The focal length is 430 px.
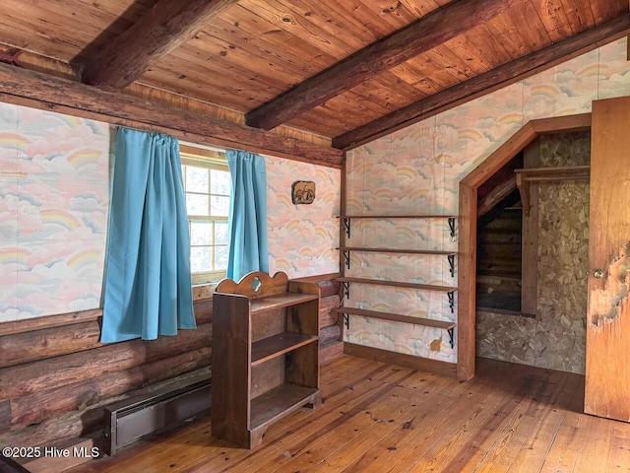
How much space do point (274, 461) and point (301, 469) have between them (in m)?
0.20

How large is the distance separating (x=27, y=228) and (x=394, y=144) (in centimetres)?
356

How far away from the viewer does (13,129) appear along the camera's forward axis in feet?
8.08

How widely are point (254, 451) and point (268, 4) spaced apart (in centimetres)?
283

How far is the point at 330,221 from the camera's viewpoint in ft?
16.6

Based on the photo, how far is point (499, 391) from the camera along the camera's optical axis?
13.1ft

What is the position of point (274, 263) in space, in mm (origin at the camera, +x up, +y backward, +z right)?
(-268, -4289, -404)

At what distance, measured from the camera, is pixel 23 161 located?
251 cm

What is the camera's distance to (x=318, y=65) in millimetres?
3447

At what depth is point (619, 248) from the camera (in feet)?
11.2

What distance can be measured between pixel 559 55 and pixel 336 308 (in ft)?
11.0

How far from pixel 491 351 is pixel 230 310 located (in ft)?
11.1

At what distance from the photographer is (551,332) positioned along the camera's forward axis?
183 inches

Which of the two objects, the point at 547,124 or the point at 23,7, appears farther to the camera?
the point at 547,124

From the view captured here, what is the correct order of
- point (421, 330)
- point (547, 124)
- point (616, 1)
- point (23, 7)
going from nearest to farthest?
point (23, 7), point (616, 1), point (547, 124), point (421, 330)

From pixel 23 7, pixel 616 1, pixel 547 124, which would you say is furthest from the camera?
pixel 547 124

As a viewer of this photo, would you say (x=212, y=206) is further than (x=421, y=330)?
No

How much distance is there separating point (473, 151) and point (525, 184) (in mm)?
883

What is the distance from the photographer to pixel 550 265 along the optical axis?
4727mm

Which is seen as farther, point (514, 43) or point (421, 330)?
point (421, 330)

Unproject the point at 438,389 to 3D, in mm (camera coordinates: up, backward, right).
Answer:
(-1429, -4051, 1153)

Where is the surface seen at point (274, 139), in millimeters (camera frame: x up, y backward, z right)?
(937, -4195, -395)

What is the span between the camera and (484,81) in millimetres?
4086
